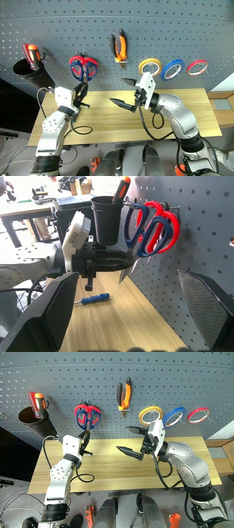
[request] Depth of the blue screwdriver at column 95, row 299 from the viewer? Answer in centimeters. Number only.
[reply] 42.3
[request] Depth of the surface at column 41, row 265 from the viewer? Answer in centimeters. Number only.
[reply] 26.0
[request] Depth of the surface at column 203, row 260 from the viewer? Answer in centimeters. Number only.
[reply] 22.7
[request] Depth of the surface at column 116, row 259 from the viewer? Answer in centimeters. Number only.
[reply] 29.0
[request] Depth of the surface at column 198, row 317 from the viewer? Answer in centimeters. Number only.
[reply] 8.1
